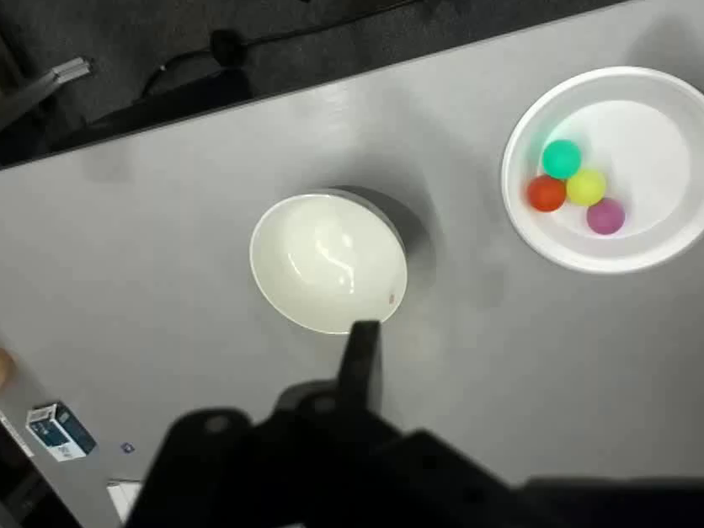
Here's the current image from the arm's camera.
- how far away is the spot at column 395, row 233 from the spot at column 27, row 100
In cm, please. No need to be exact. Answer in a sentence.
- It comes to 114 cm.
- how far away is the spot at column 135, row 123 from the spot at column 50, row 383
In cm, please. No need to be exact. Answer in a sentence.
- It comes to 49 cm.
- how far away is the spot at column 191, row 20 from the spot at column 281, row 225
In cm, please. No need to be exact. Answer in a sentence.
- It comes to 94 cm.
